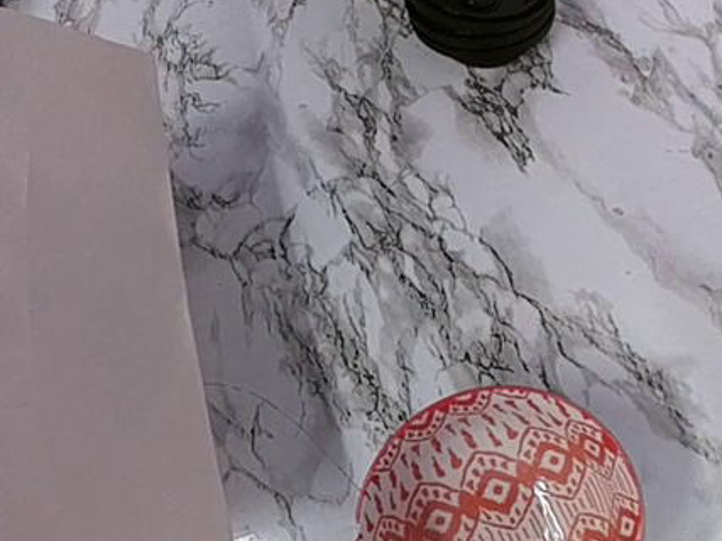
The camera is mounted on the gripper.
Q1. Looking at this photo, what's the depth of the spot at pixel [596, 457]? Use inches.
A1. 8.7 in.

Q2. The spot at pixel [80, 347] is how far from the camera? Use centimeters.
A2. 20.6 cm.

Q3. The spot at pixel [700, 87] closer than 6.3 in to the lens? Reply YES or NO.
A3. NO.

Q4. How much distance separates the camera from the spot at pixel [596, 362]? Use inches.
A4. 10.6 in.

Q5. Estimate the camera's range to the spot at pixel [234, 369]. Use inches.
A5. 12.5 in.

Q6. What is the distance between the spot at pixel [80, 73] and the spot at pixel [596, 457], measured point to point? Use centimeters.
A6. 29.6 cm.

